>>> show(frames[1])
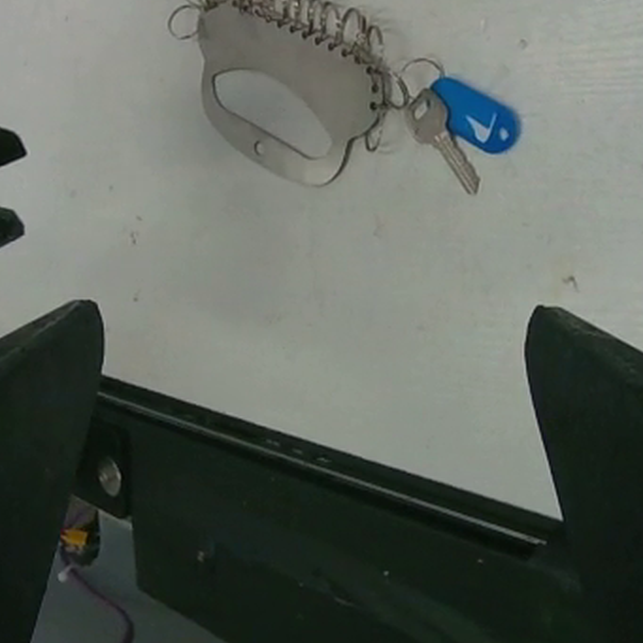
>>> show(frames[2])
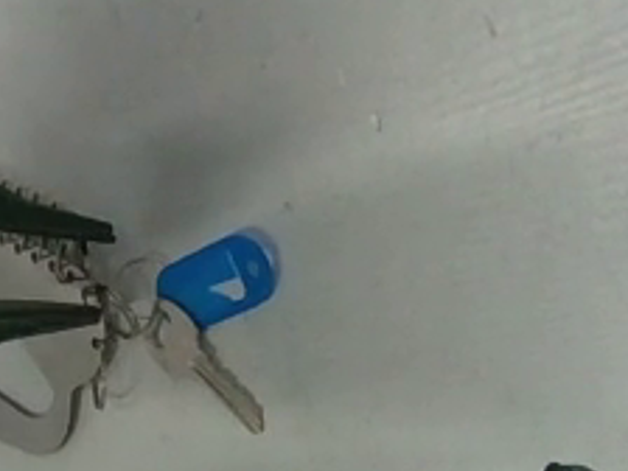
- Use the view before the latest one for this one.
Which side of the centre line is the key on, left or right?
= right
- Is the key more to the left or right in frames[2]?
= left
